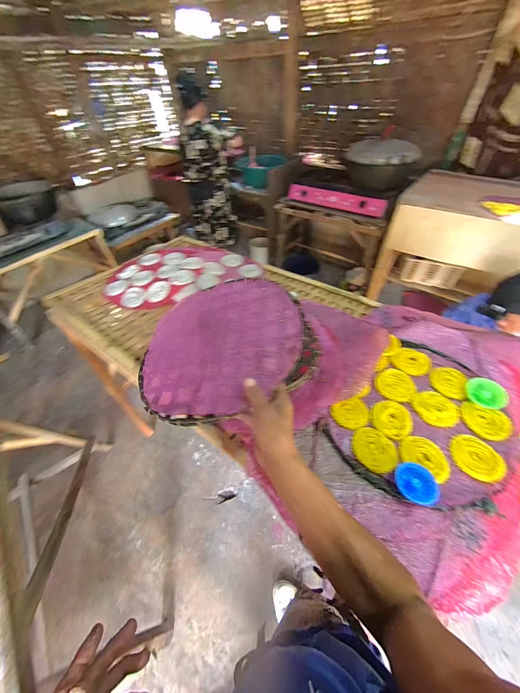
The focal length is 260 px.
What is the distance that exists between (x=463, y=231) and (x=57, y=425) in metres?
2.560

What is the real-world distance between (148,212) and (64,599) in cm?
249.5

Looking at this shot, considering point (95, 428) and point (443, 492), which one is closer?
point (443, 492)

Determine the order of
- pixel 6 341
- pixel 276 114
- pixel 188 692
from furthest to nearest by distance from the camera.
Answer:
pixel 276 114
pixel 6 341
pixel 188 692

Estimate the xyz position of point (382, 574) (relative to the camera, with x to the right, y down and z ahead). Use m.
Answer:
(0.136, 0.253, 0.317)

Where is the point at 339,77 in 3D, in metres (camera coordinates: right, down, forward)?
(0.561, -1.923, 1.783)

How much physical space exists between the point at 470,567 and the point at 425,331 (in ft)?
1.517

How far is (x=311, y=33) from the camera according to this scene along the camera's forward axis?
1.682m

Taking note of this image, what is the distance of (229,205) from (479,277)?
177.6 cm

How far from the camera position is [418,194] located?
1474 mm

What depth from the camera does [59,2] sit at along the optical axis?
4.937 ft

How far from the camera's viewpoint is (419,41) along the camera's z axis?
1.453m

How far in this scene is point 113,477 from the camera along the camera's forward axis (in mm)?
1372

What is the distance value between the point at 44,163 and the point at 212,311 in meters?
2.476

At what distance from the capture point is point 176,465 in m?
1.440

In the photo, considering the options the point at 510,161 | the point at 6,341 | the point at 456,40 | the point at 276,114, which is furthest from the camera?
the point at 276,114

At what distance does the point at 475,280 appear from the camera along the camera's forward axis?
154.3cm

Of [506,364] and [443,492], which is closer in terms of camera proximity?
[443,492]

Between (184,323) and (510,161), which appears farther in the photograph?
(510,161)

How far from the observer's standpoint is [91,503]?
131.5 cm

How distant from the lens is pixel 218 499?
131.8 centimetres

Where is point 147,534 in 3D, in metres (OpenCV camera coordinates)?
(-0.520, 0.849, 1.242)

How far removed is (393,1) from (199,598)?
10.185 feet
